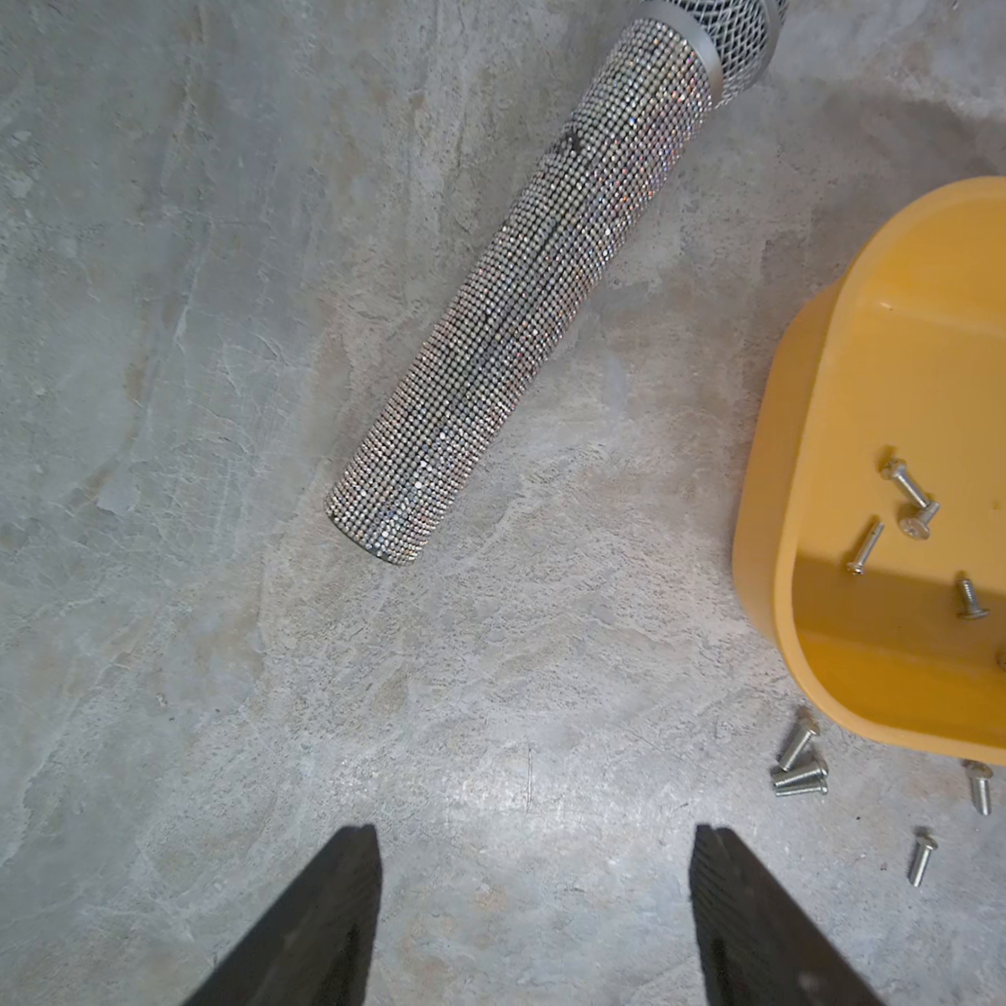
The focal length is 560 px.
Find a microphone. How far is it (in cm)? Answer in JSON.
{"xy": [692, 50], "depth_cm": 17.5}
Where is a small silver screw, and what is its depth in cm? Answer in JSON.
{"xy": [922, 840], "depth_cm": 25.5}
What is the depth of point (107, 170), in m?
0.206
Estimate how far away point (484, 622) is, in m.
0.233
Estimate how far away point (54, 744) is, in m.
0.226
